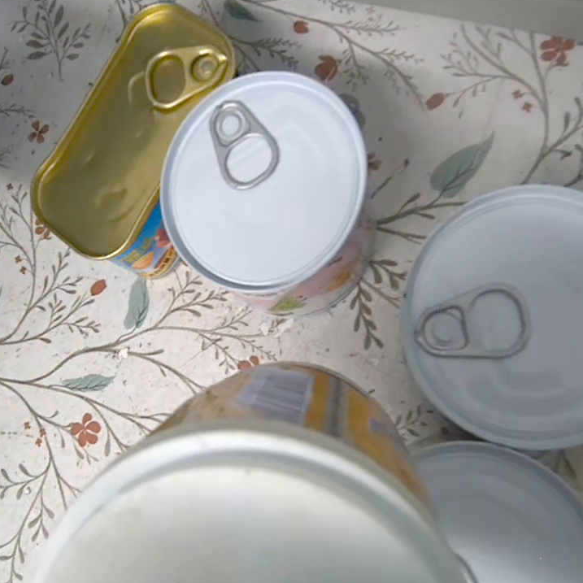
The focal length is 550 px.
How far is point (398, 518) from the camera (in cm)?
6.8
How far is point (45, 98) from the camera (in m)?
0.298
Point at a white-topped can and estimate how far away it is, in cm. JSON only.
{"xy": [263, 191], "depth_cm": 19.4}
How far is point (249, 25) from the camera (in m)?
0.270
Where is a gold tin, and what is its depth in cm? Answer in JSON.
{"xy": [95, 180], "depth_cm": 22.8}
